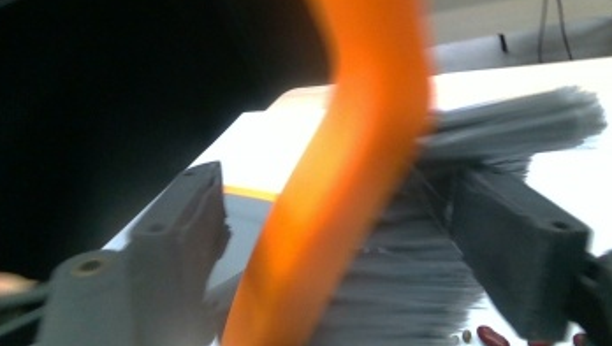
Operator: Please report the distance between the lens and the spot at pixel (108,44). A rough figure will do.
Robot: about 105 cm
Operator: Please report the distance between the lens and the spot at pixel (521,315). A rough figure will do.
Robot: about 8 cm
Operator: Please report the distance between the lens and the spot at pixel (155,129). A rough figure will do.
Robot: about 115 cm
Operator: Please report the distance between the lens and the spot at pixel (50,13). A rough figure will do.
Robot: about 96 cm
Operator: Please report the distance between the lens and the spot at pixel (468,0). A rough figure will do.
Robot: about 130 cm
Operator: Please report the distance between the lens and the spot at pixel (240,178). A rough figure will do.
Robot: about 44 cm
